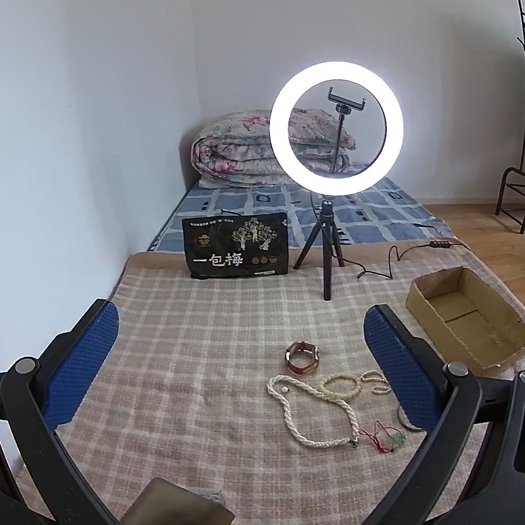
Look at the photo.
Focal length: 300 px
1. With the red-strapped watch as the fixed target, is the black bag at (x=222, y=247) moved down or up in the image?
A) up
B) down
B)
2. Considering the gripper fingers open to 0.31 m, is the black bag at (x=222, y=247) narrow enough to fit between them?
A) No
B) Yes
B)
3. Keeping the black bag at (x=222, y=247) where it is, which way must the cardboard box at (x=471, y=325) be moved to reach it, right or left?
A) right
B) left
B)
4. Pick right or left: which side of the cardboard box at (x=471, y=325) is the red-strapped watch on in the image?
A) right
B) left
B)
